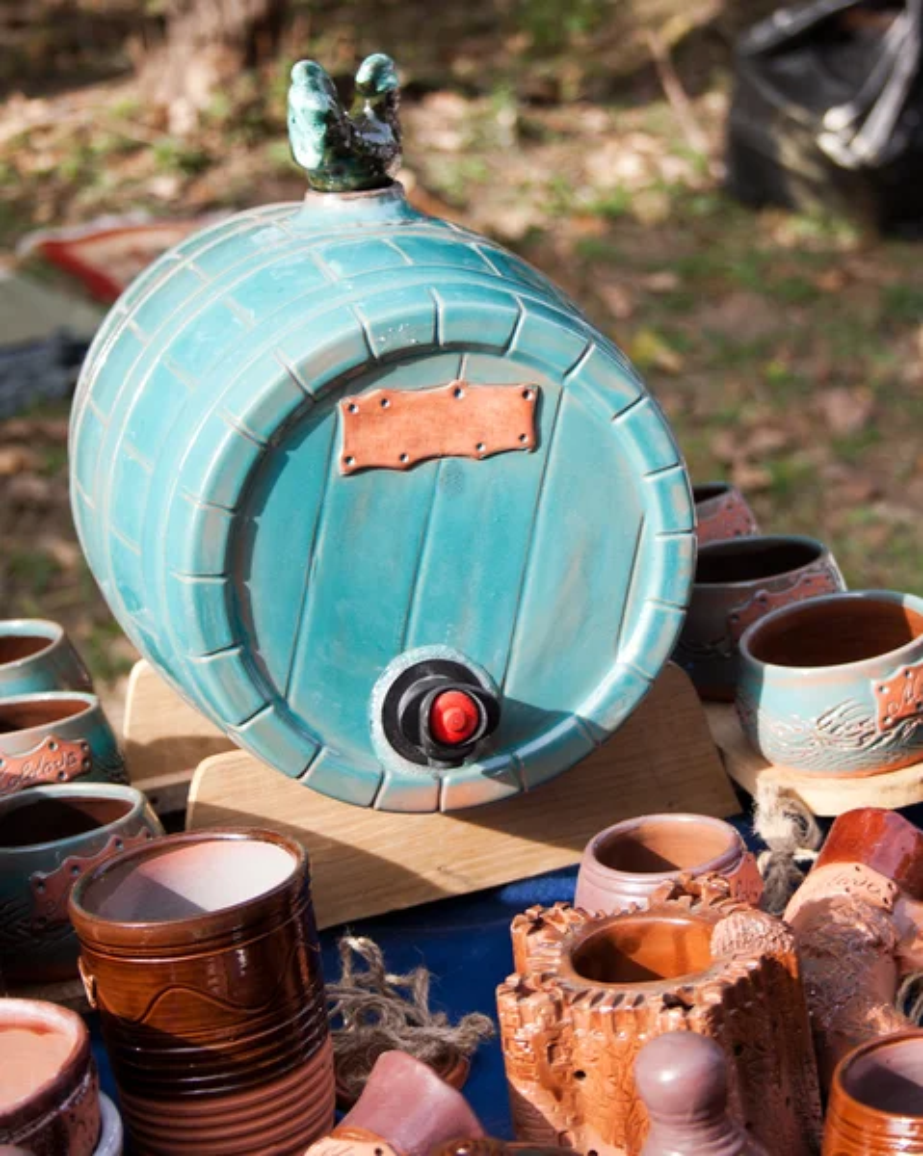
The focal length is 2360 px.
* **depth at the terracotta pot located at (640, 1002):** 0.803 meters
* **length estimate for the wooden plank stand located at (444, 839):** 0.268 meters
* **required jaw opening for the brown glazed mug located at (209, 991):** 0.081 meters
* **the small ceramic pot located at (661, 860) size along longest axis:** 0.067 meters
